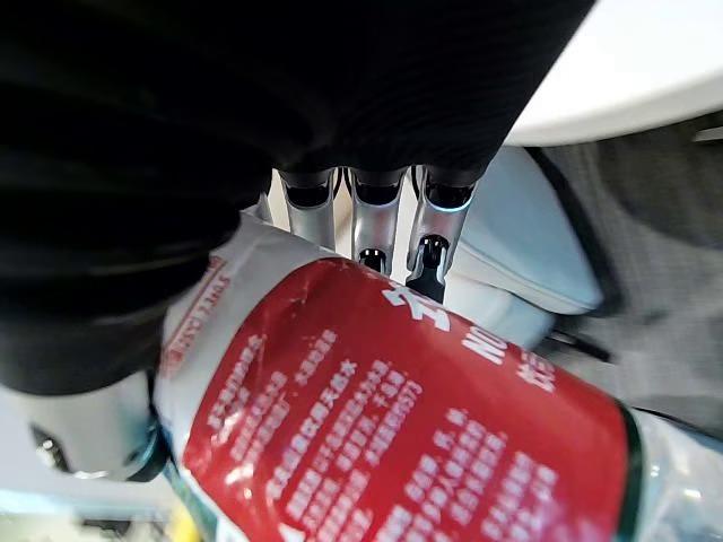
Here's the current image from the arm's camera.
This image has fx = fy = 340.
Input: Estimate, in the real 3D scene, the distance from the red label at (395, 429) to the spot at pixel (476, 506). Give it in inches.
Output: 0.7 in
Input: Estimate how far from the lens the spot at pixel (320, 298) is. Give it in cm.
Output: 8.0 cm
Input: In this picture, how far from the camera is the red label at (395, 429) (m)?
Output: 0.066 m
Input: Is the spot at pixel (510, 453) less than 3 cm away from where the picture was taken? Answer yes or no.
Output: no
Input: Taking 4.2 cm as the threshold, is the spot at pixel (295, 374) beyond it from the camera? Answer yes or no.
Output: yes
